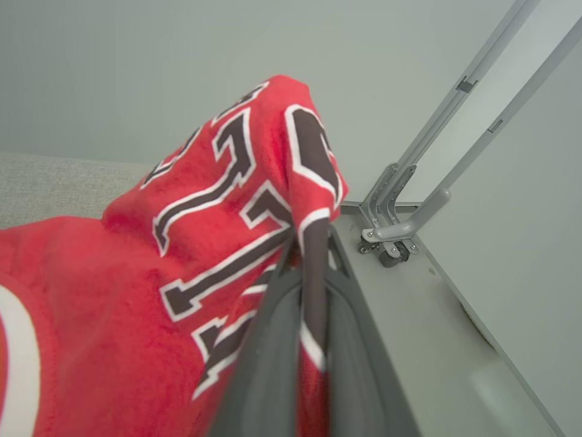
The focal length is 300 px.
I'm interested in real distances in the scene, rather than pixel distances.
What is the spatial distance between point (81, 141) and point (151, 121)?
0.12 metres

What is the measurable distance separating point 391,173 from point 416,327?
40.7 centimetres

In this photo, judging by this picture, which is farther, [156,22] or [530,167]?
[530,167]

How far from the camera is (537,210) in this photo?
590mm

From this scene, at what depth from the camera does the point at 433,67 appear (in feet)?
2.03

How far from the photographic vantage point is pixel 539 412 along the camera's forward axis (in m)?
0.61

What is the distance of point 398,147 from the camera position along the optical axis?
2.467ft

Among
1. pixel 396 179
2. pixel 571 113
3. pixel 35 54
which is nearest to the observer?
pixel 35 54

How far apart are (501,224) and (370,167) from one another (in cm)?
34.5

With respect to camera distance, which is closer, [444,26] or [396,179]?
[444,26]

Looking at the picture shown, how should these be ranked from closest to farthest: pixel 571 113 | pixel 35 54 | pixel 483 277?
pixel 35 54 → pixel 571 113 → pixel 483 277

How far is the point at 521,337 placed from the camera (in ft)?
1.97

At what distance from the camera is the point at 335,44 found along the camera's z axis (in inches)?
21.31

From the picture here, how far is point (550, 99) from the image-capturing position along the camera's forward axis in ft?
1.90

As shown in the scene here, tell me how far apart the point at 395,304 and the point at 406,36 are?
0.58 metres

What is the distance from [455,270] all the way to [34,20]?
3.037 feet

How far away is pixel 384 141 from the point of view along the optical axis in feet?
2.39

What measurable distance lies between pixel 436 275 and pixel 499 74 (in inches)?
21.34

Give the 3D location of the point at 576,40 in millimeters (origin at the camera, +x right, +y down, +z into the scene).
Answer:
(572, -360, 542)

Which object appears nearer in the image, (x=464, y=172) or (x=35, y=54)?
(x=35, y=54)

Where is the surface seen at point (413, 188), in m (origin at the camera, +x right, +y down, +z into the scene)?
(0.370, -0.093, 0.869)

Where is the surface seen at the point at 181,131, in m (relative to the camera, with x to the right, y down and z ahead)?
(-0.201, -0.161, 0.582)

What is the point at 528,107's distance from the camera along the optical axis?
615 millimetres
